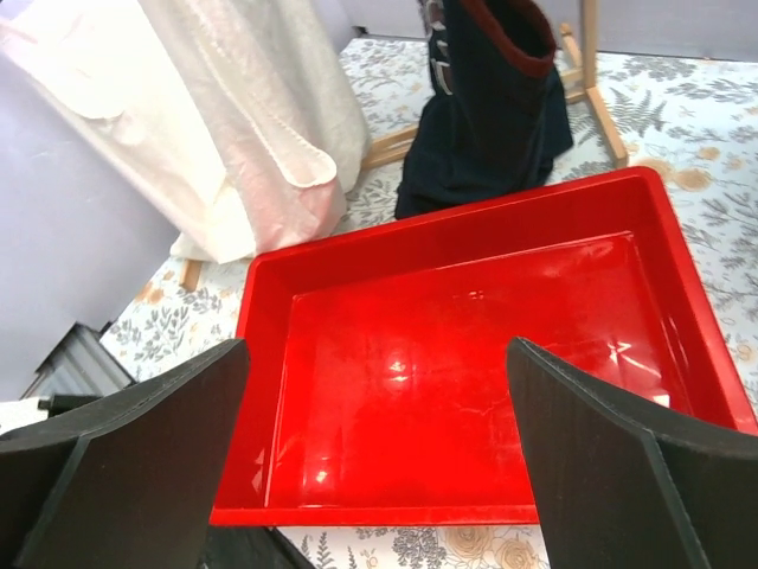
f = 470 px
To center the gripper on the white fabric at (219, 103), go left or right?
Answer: The white fabric at (219, 103)? left.
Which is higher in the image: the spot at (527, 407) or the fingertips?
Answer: In the image, the fingertips appear higher than the spot at (527, 407).
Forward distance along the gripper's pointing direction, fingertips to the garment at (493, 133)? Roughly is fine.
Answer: 283 millimetres.
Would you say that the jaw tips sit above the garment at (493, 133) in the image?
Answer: No.
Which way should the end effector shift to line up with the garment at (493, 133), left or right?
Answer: Right!
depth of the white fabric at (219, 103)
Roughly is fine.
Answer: Maybe 385 millimetres.
